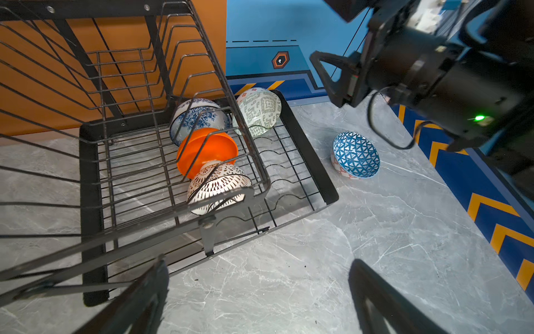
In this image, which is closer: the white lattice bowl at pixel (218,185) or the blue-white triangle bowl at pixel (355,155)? The white lattice bowl, by the look of it.
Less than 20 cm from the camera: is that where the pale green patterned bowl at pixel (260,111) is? No
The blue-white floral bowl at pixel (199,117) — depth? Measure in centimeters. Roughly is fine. Maybe 33 cm.
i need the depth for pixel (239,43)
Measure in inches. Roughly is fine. Estimated at 15 in.
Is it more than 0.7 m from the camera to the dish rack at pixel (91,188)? No
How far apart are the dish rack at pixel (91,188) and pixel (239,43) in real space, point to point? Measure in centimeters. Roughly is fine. Close to 37 cm.
